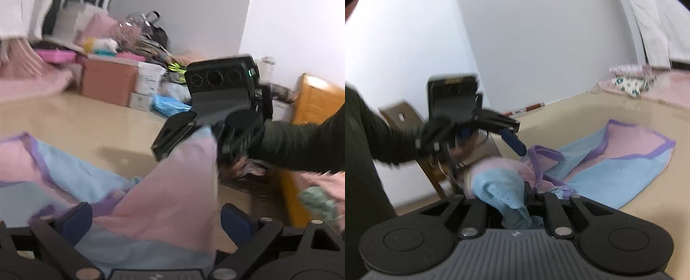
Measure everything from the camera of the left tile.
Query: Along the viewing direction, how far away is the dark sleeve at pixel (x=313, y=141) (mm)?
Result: 374 mm.
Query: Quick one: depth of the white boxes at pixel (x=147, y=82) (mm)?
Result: 677 mm.
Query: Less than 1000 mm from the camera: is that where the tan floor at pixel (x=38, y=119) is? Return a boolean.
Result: True
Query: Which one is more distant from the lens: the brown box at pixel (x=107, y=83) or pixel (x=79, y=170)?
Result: The brown box at pixel (x=107, y=83).
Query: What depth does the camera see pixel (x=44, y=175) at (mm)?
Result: 241 mm.
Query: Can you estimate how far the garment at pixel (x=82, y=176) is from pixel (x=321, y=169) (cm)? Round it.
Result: 42 cm.
